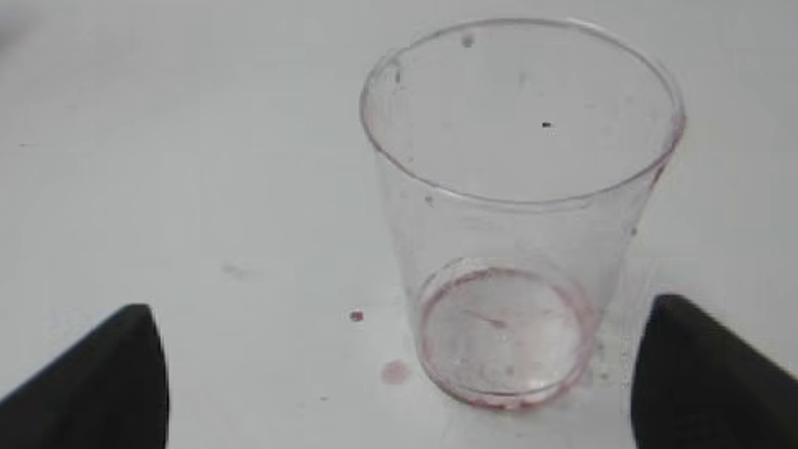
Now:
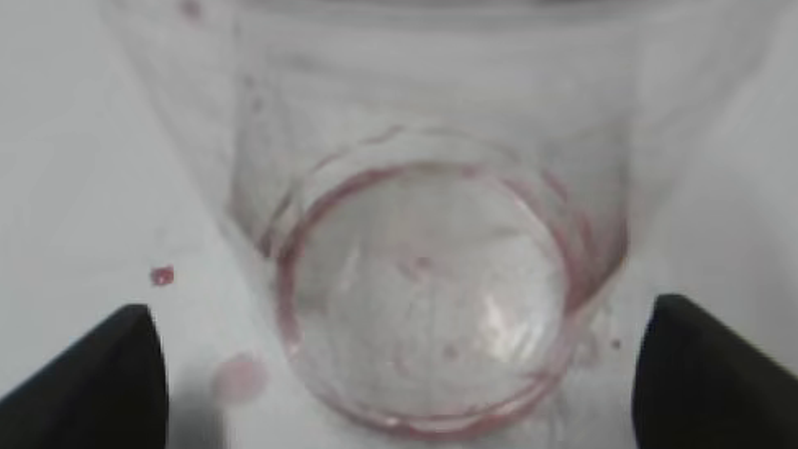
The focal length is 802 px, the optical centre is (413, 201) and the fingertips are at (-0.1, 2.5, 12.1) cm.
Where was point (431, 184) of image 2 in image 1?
[504, 280]
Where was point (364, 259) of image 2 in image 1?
[466, 315]
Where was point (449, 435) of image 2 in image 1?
[506, 410]
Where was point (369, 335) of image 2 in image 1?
[466, 355]
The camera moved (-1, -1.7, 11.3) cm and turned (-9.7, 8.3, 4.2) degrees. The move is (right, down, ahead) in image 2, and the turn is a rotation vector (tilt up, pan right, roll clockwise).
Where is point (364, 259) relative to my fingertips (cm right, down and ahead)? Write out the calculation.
Same point in image 1: (466, 315)
Lens distortion: small
Corrected for the turn = (466, 315) rotated by (9.7, -8.3, -4.2) degrees = (353, 178)
Disparity in y = 178 - 259 = -81 px
Pixels from centre = 178 - 201 = -23 px
Depth = (focal length * move down - pixels from centre * move ahead) / disparity = (802 * (-1.7) - (-23) * 11.3) / (-81) = (-1363.4 - (-259.9)) / (-81) = -1103.5 / (-81) = 13.6 cm
Right of the camera = (x - centre x) * depth / focal length = (364 - 413) * 13.6 / 802 = -0.8 cm
Down from the camera = (y - centre y) * depth / focal length = (259 - 201) * 13.6 / 802 = 1.0 cm
From the fingertips = (right, down, depth) - fingertips = (-0.8, 1.0, 13.6) - (-0.1, 2.5, 12.1) = (-0.7, -1.5, 1.5) cm
Between the fingers? no
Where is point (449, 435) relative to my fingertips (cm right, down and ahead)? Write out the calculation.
Same point in image 1: (506, 410)
Lens distortion: small
Corrected for the turn = (506, 410) rotated by (9.7, -8.3, -4.2) degrees = (398, 266)
Disparity in y = 266 - 435 = -169 px
Pixels from centre = 266 - 201 = 65 px
Depth = (focal length * move down - pixels from centre * move ahead) / disparity = (802 * (-1.7) - 65 * 11.3) / (-169) = (-1363.4 - 734.5) / (-169) = -2097.9 / (-169) = 12.4 cm
Right of the camera = (x - centre x) * depth / focal length = (449 - 413) * 12.4 / 802 = 0.6 cm
Down from the camera = (y - centre y) * depth / focal length = (435 - 201) * 12.4 / 802 = 3.6 cm
From the fingertips = (right, down, depth) - fingertips = (0.6, 3.6, 12.4) - (-0.1, 2.5, 12.1) = (0.7, 1.1, 0.3) cm
Between the fingers? maybe
